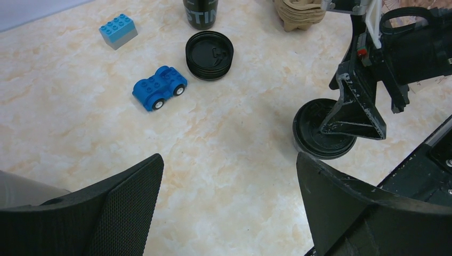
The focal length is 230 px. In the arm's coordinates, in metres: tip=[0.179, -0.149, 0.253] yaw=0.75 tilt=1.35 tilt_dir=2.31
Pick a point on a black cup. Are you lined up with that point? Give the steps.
Black cup: pixel (203, 10)
Where the gripper would land if it went straight down: (222, 211)
Gap right in the image: about -0.048 m
Gap up in the image: about 0.387 m
Image right, in the arm's axes = (cos(yaw), sin(yaw)) = (cos(0.75), sin(0.75)) = (0.732, 0.682)
Image up, in the arm's axes = (-sin(yaw), cos(yaw)) = (-0.682, 0.732)
Move = gap right * image right + gap up * image up = -0.048 * (0.732, 0.682) + 0.387 * (-0.682, 0.732) = (-0.299, 0.251) m
New position = tip + move = (0.179, -0.149) + (-0.299, 0.251) = (-0.120, 0.102) m
Distance to move = sqrt((-0.299)^2 + 0.251^2) = 0.390 m
Lined up (within 0.02 m)? 0.390 >= 0.02, so no
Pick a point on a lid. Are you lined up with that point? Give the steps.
Lid: pixel (209, 48)
Where the gripper would land if it went straight down: (222, 211)
Gap right in the image: about -0.033 m
Gap up in the image: about 0.301 m
Image right, in the arm's axes = (cos(yaw), sin(yaw)) = (cos(0.75), sin(0.75)) = (0.732, 0.682)
Image up, in the arm's axes = (-sin(yaw), cos(yaw)) = (-0.682, 0.732)
Move = gap right * image right + gap up * image up = -0.033 * (0.732, 0.682) + 0.301 * (-0.682, 0.732) = (-0.229, 0.198) m
New position = tip + move = (0.179, -0.149) + (-0.229, 0.198) = (-0.050, 0.049) m
Distance to move = sqrt((-0.229)^2 + 0.198^2) = 0.303 m
Lined up (within 0.02 m)? 0.303 >= 0.02, so no
